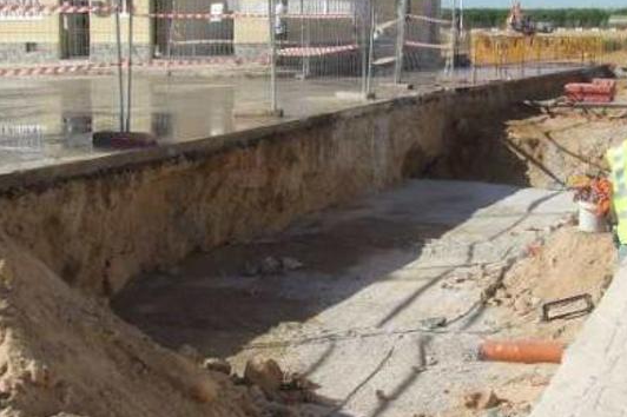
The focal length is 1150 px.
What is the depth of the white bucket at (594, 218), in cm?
1087.5
